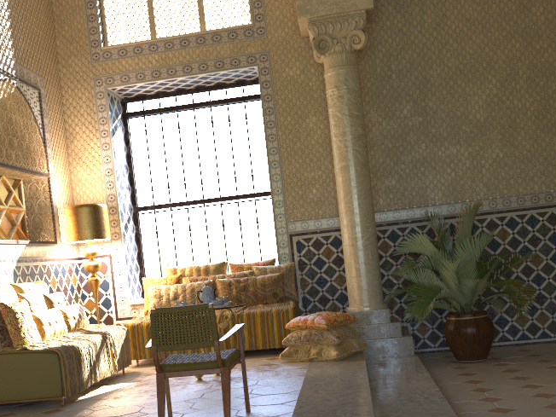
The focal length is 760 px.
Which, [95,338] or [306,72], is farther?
[306,72]

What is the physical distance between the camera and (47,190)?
12.7 metres

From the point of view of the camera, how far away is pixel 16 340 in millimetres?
9149

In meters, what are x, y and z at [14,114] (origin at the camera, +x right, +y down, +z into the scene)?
(-4.12, -1.47, 11.73)

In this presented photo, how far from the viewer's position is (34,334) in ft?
31.1

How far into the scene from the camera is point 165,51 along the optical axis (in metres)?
13.8

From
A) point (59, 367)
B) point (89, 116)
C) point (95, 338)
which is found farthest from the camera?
point (89, 116)

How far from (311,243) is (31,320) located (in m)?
5.44

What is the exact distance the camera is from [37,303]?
1032 cm

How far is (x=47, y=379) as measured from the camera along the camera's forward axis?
29.4 ft

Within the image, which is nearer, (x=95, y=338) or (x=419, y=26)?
(x=95, y=338)

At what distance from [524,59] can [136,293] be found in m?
8.02

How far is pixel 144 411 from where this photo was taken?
824 centimetres

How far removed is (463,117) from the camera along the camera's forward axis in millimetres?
13288

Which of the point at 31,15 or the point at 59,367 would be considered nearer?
the point at 59,367

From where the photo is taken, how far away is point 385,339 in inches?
470

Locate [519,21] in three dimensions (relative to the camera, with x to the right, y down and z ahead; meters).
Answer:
(4.04, -3.11, 13.30)

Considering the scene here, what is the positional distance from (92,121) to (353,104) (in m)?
4.82

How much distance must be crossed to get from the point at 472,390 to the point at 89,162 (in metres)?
7.96

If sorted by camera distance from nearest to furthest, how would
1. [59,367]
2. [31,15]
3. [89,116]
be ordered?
[59,367]
[31,15]
[89,116]

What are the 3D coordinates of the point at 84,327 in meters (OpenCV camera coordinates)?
(-2.98, 1.82, 11.38)

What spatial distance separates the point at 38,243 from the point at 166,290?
2.30 metres

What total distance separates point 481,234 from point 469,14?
378 cm
